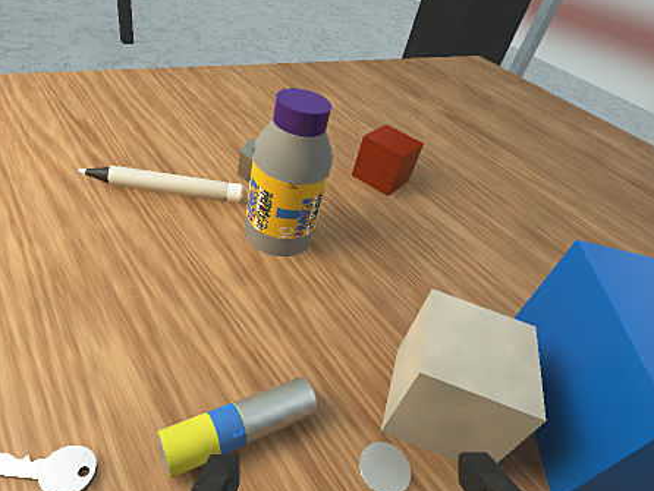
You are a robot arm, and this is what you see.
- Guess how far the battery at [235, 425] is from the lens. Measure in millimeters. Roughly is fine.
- 172 mm
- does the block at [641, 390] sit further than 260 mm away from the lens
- no
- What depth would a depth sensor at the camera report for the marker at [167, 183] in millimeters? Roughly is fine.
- 292 mm
